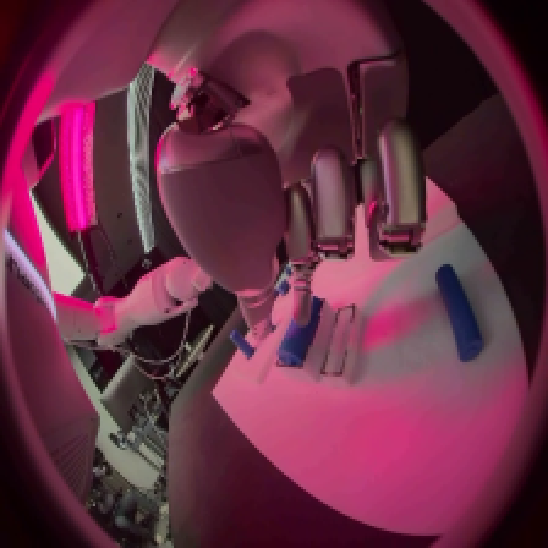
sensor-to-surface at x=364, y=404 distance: 7.3 cm
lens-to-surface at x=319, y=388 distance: 10.7 cm
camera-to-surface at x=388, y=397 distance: 6.4 cm
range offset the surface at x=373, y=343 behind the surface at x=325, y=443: 2.3 cm
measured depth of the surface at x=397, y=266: 11.6 cm
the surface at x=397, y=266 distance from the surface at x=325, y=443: 12.9 cm
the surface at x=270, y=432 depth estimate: 11.0 cm
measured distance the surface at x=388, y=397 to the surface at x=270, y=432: 10.1 cm
